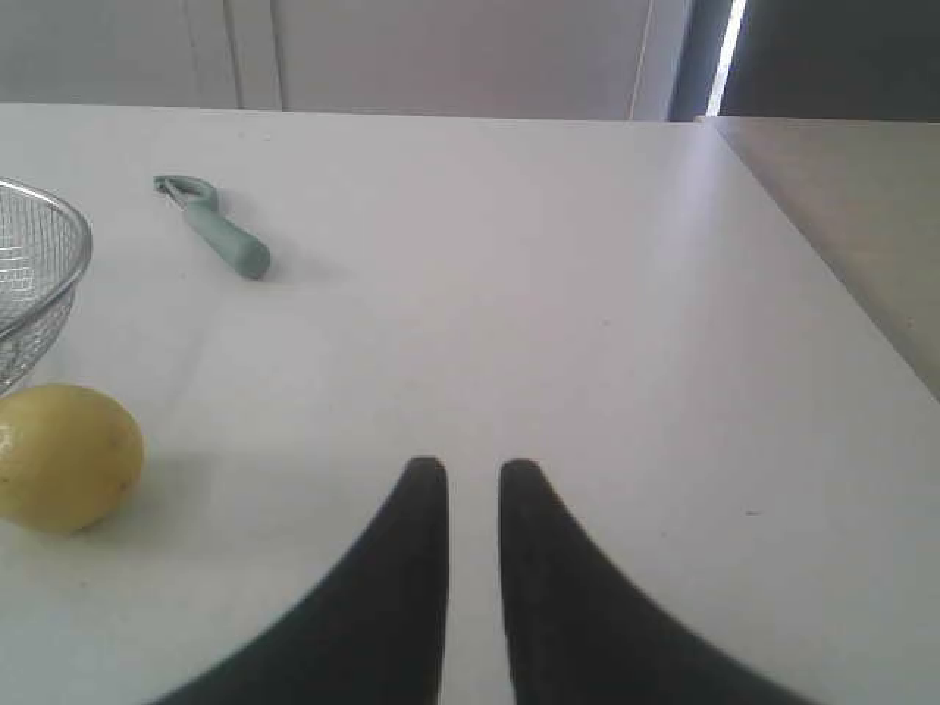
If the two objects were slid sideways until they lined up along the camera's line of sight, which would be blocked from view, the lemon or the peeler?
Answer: The peeler.
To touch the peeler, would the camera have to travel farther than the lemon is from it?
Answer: Yes.
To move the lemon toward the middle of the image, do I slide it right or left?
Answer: Right.
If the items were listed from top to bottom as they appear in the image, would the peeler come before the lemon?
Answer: Yes.
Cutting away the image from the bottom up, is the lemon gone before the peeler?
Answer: Yes.
